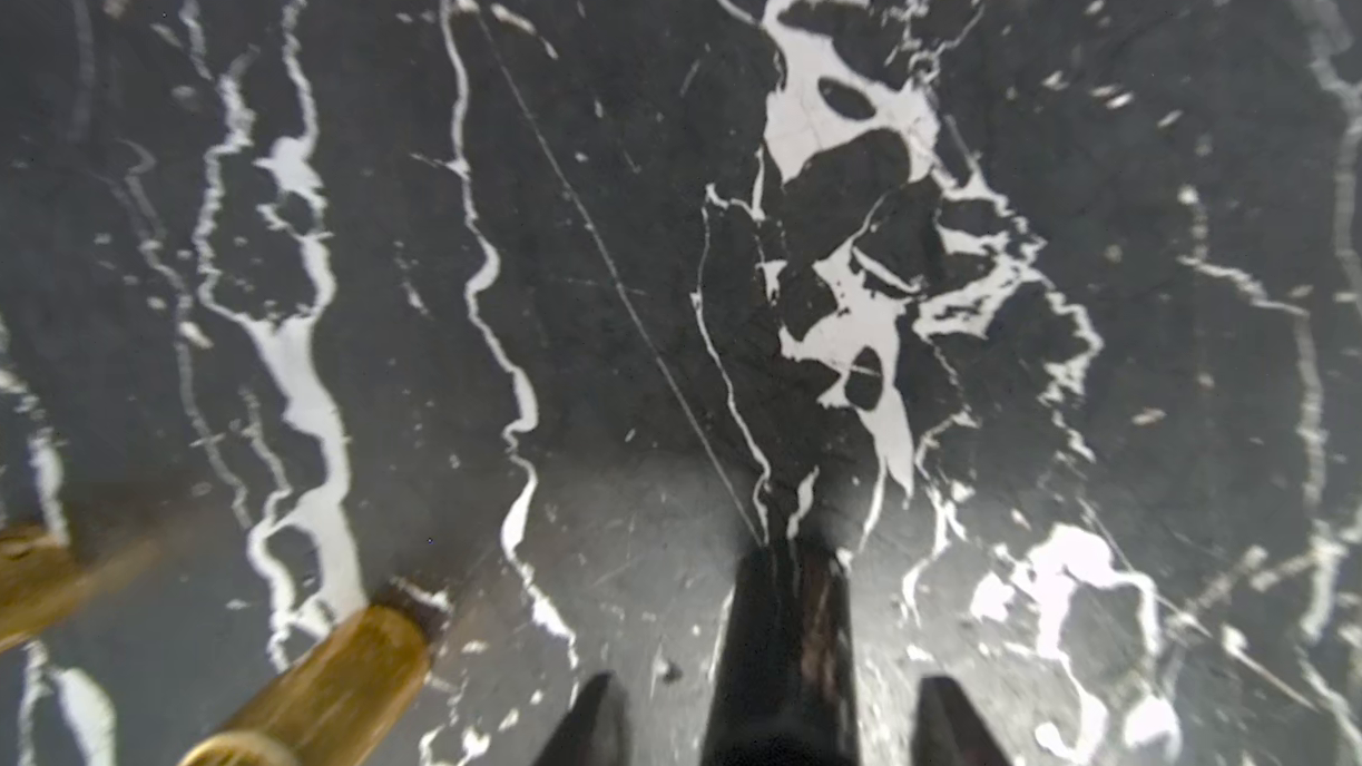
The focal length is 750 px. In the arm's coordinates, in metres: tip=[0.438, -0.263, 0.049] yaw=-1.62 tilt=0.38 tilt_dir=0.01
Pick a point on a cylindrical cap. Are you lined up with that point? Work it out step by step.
Cylindrical cap: pixel (781, 723)
Where the gripper would land: (779, 719)
Offset right in the image: about 0.001 m
Offset up in the image: about 0.004 m
Image right, in the arm's axes = (cos(yaw), sin(yaw)) = (cos(-1.62), sin(-1.62)) = (-0.049, -0.999)
Image up, in the arm's axes = (-sin(yaw), cos(yaw)) = (0.999, -0.049)
Move = offset right * image right + offset up * image up = 0.001 * (-0.049, -0.999) + 0.004 * (0.999, -0.049) = (0.004, -0.001) m
Goal = tip + move = (0.438, -0.263) + (0.004, -0.001) = (0.442, -0.264) m
Distance to move = sqrt(0.004^2 + (-0.001)^2) = 0.004 m
Lined up (within 0.02 m)? 0.004 < 0.02, so yes
